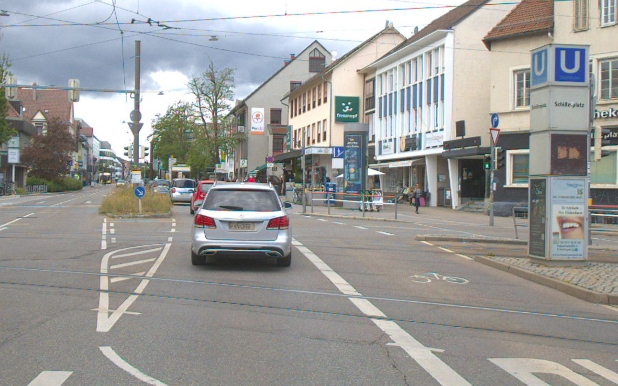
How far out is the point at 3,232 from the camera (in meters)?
22.2

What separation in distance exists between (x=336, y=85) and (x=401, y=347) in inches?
2187

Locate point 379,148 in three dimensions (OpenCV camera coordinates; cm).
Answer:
(536, -324, 5925)

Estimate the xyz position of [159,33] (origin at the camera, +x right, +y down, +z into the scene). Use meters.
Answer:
(-4.30, -4.39, 21.98)

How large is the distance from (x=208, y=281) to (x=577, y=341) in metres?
5.92

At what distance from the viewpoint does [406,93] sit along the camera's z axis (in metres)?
53.1

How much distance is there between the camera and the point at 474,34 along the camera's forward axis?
46.2 metres

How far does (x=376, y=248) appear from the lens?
60.4ft

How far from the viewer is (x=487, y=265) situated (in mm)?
15103

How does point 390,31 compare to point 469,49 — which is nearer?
point 469,49

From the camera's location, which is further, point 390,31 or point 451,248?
point 390,31

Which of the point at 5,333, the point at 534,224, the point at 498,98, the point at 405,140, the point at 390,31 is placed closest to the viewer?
the point at 5,333

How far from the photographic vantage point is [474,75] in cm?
4625

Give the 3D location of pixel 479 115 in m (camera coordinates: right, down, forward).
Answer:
(10.06, -4.37, 46.37)

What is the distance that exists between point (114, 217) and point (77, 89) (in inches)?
407

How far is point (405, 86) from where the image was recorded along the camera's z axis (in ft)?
174

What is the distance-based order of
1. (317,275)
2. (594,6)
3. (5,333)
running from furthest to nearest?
(594,6), (317,275), (5,333)

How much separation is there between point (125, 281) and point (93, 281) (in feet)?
1.76

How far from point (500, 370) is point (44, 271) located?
8.80 metres

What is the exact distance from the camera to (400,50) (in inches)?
2050

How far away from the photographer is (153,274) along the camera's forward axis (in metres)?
13.0

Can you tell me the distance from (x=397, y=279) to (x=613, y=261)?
592 cm

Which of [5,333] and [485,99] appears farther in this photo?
[485,99]
